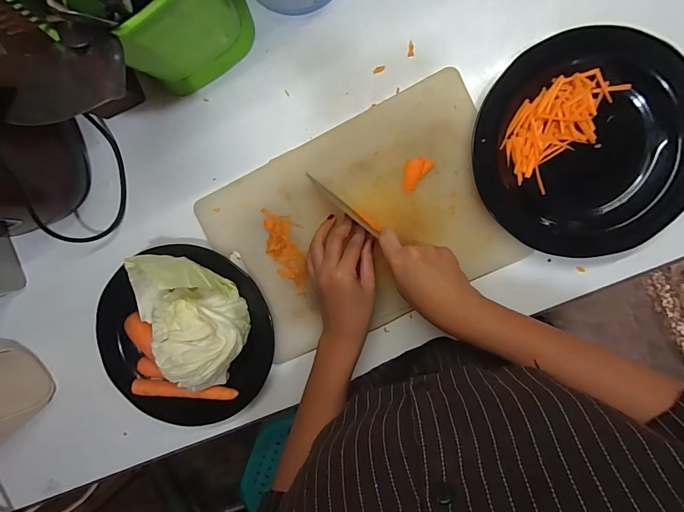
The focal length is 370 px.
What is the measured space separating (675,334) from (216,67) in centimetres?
160.3

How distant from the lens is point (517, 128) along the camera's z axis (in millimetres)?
404

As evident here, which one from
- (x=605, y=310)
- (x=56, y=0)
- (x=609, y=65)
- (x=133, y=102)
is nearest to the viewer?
(x=56, y=0)

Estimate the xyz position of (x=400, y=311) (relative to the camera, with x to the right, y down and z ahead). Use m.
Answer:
(0.072, 0.068, 0.453)

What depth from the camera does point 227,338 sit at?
0.426 meters

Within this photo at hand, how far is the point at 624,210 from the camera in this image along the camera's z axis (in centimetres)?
39.3

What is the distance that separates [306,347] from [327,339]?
79mm

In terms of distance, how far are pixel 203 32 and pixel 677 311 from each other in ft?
5.221

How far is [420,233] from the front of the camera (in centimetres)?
43.0

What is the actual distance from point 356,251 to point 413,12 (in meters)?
0.276

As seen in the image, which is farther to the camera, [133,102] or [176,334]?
[133,102]

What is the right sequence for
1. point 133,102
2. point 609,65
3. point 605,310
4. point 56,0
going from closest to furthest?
point 56,0 < point 609,65 < point 133,102 < point 605,310

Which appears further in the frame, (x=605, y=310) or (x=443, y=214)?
(x=605, y=310)

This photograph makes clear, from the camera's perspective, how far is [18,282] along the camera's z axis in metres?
0.512

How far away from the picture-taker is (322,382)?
401 mm

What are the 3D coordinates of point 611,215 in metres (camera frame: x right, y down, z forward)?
(0.289, -0.044, 0.397)

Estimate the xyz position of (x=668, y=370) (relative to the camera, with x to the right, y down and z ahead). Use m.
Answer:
(1.138, 0.397, 1.289)

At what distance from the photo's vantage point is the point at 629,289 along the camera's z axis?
1.258m

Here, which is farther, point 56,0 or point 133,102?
point 133,102

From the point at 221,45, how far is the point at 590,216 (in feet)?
1.467

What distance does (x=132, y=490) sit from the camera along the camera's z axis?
151.8 cm

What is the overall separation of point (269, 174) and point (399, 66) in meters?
0.195

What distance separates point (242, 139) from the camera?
0.455m
